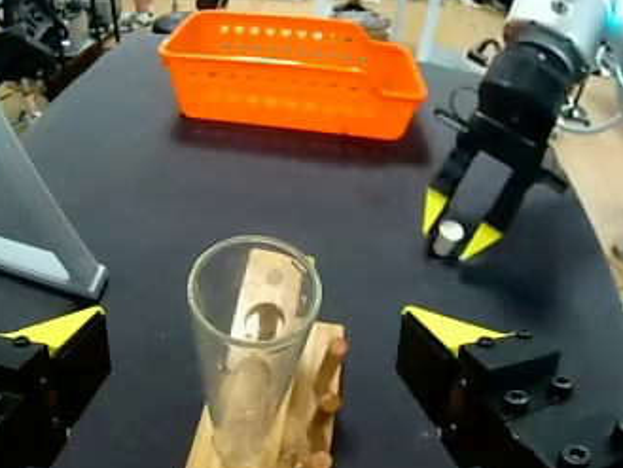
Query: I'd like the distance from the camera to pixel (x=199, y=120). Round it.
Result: 44 centimetres
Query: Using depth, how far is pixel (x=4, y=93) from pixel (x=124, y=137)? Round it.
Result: 222 centimetres
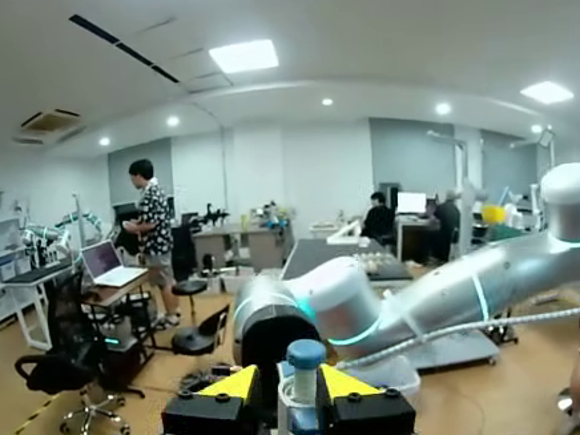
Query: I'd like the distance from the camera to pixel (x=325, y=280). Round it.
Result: 38 centimetres
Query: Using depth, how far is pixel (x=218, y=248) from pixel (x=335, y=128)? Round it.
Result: 294 centimetres
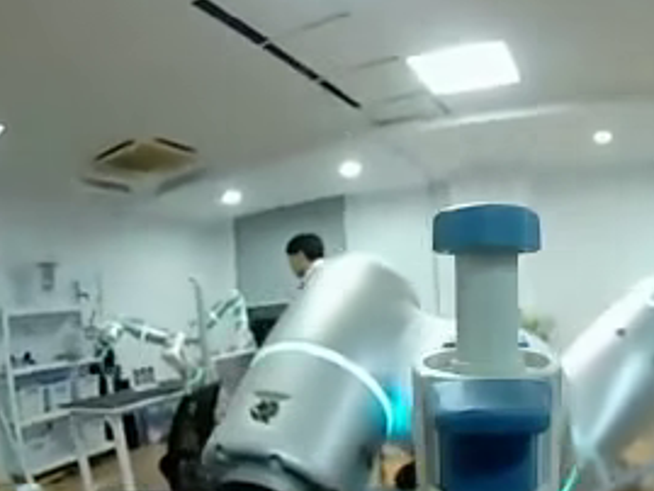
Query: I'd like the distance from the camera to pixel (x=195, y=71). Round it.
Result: 295 centimetres
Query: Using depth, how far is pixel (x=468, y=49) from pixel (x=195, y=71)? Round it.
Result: 159 centimetres
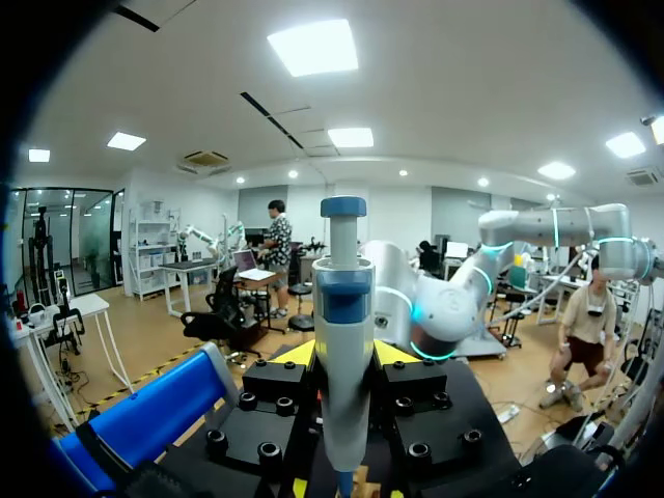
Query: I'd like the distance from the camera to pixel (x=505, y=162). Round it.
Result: 278 centimetres
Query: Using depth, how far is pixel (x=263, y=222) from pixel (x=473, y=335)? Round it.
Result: 561 centimetres
